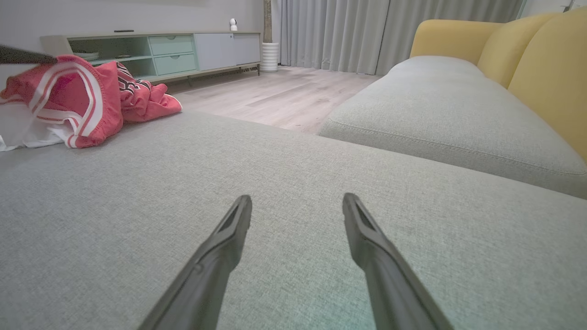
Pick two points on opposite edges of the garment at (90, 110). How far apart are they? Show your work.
True span ~ 11.0 cm
Edge pixels: (90, 64), (91, 146)
Apparent span = sqrt((91 - 90)**2 + (146 - 64)**2) = 82 px
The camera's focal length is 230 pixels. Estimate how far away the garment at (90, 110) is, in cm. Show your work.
Depth = focal length * true span / apparent span = 230 * 11.0 / 82 = 30.9 cm
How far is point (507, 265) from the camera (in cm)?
14.9
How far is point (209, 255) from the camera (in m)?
0.075
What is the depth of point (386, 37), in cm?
299.9
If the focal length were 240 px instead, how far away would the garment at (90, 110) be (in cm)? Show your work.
Depth = focal length * true span / apparent span = 240 * 11.0 / 82 = 32.2 cm
